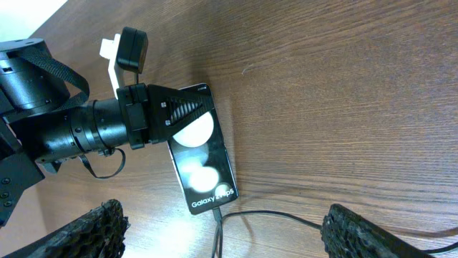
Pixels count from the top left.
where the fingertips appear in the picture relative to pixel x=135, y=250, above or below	above
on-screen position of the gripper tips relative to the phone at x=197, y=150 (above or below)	below
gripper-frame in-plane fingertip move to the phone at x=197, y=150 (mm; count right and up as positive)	(-39, -80)
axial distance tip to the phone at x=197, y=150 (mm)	190
